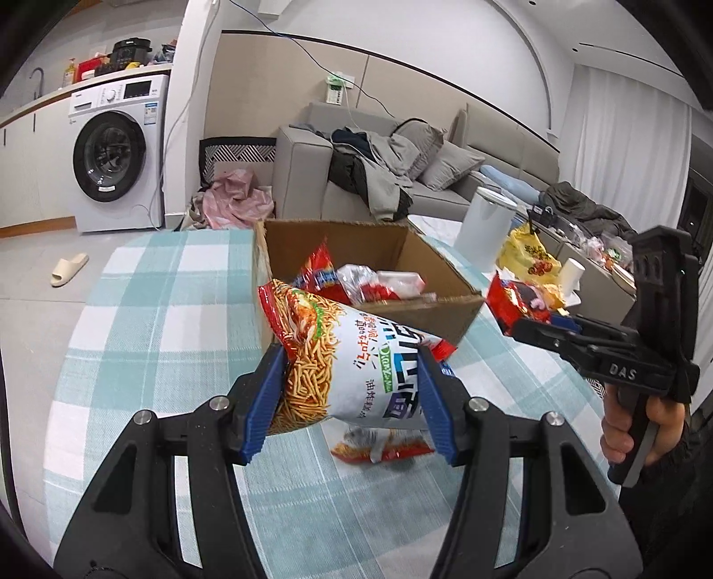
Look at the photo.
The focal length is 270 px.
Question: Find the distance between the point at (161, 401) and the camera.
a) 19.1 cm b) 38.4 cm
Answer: a

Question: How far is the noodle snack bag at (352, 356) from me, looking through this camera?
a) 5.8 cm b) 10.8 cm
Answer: b

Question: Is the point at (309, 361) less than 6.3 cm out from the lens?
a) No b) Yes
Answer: a

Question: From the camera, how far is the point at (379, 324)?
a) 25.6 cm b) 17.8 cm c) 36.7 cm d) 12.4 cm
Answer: d

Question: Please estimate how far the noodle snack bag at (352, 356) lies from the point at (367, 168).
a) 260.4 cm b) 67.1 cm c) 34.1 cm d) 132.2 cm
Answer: d

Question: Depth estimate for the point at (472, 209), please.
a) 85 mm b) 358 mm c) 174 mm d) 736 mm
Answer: d

